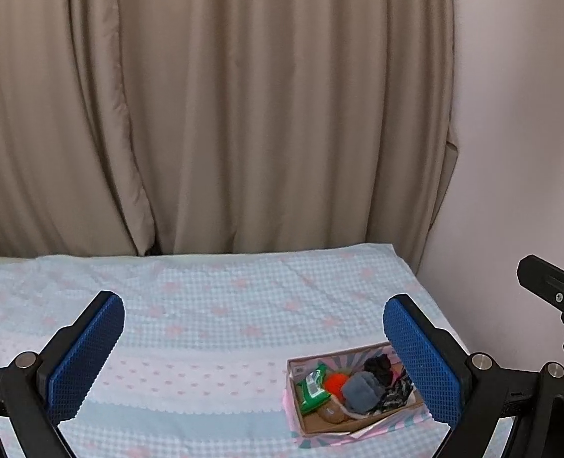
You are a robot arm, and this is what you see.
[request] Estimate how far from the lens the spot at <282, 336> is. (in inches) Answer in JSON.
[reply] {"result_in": 30.7}
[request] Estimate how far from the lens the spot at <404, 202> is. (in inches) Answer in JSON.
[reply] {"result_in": 42.7}
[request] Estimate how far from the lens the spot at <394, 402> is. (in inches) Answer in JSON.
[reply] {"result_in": 20.7}
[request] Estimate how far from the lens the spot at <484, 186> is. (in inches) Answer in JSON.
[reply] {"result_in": 31.9}
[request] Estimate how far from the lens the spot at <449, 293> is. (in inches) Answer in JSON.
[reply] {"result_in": 39.9}
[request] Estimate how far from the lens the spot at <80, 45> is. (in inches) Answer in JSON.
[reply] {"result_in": 24.8}
